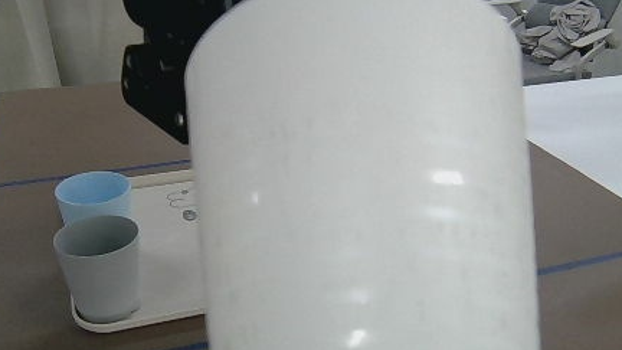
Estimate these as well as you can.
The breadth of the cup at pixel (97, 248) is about 0.07m.
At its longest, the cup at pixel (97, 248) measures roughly 0.10m.
